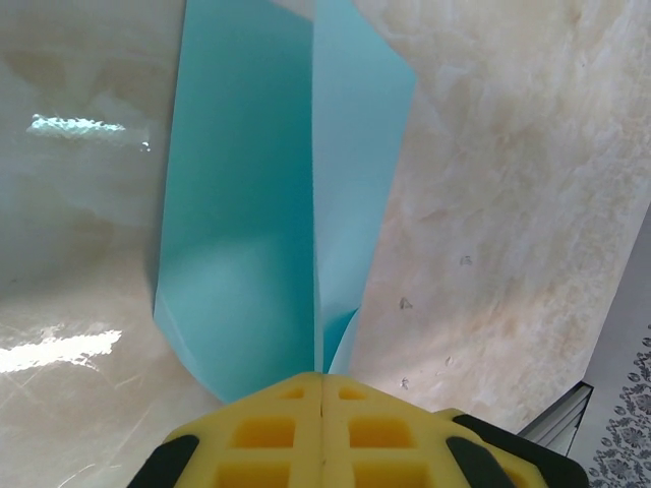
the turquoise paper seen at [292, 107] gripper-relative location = Left by 0.4 inches, then up by 2.2 inches, then forward by 2.4 inches
